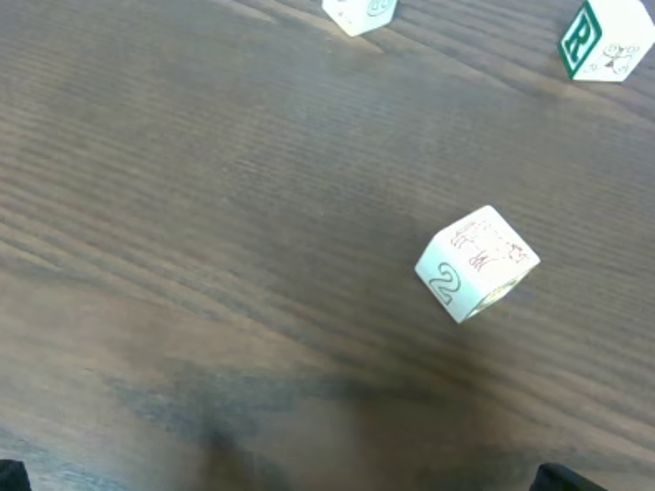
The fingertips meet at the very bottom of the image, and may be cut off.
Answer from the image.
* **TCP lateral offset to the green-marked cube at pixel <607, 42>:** 17 centimeters to the right
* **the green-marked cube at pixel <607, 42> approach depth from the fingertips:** 23 centimeters
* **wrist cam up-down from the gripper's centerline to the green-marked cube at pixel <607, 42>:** 7 centimeters up
